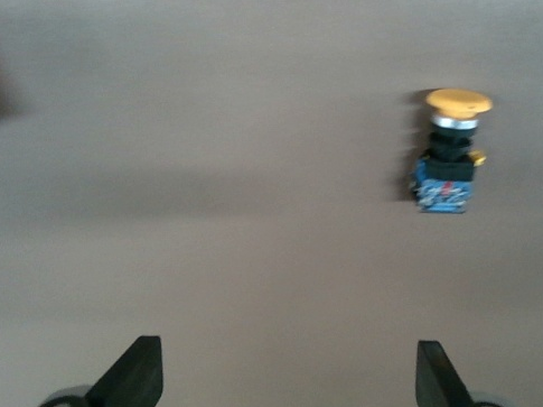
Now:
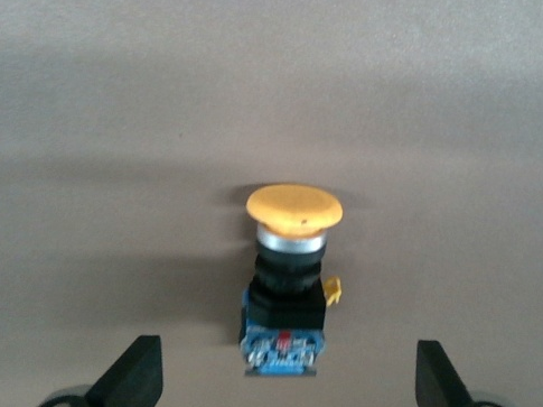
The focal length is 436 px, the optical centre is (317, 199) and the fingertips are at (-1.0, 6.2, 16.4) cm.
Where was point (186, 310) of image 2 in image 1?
[375, 176]
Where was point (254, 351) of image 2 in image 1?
[427, 196]
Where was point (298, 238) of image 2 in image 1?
[462, 119]
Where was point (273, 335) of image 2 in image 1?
[440, 184]
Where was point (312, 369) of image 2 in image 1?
[463, 209]
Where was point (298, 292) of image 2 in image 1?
[457, 157]
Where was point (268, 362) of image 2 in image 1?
[435, 203]
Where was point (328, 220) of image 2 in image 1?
[484, 107]
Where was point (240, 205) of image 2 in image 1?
[417, 103]
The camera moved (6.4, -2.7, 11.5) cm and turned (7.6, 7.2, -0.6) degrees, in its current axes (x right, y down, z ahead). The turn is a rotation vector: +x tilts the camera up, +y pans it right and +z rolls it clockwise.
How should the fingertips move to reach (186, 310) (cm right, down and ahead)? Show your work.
In image 1: (375, 176)
Lens distortion: small
Corrected for the turn = (375, 176) rotated by (-7.6, -7.2, 0.6) degrees = (320, 234)
Shift in x = 320 - 186 = 134 px
Pixels from centre = 320 - 317 = 3 px
Depth = (focal length × move right - pixels from centre × move ahead) / shift = (436 × 6.4 - 3 × 11.5) / 134 = (2790.4 - 34.5) / 134 = 2755.9 / 134 = 20.6 cm
Right of the camera = (x - centre x) × depth / focal length = (186 - 317) × 20.6 / 436 = -6.2 cm
Down from the camera = (y - centre y) × depth / focal length = (310 - 199) × 20.6 / 436 = 5.2 cm
From the fingertips = (right, down, depth) - fingertips = (-6.2, 5.2, 20.6) - (-1.0, 6.2, 16.4) = (-5.2, -1.0, 4.2) cm
If I closed now, would that point be between the fingertips? no
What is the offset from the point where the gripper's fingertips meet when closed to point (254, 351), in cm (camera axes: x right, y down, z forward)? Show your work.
In image 1: (427, 196)
Lens distortion: small
Corrected for the turn = (427, 196) rotated by (-7.6, -7.2, 0.6) degrees = (371, 254)
Shift in x = 371 - 254 = 117 px
Pixels from centre = 371 - 317 = 54 px
Depth = (focal length × move right - pixels from centre × move ahead) / shift = (436 × 6.4 - 54 × 11.5) / 117 = (2790.4 - 621) / 117 = 2169.4 / 117 = 18.5 cm
Right of the camera = (x - centre x) × depth / focal length = (254 - 317) × 18.5 / 436 = -2.7 cm
Down from the camera = (y - centre y) × depth / focal length = (351 - 199) × 18.5 / 436 = 6.4 cm
From the fingertips = (right, down, depth) - fingertips = (-2.7, 6.4, 18.5) - (-1.0, 6.2, 16.4) = (-1.7, 0.2, 2.1) cm
If I closed now, would that point be between the fingertips? no
